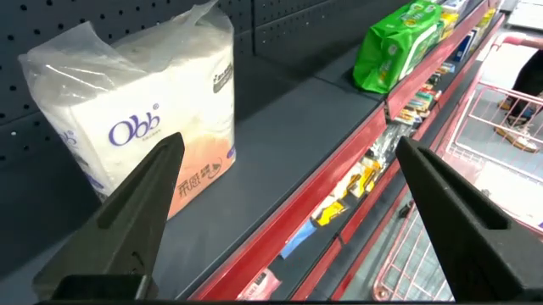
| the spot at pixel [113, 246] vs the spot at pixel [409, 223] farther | The spot at pixel [409, 223]. |
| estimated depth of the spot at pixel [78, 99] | 18.1 cm. |
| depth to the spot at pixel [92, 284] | 6.3 cm. |
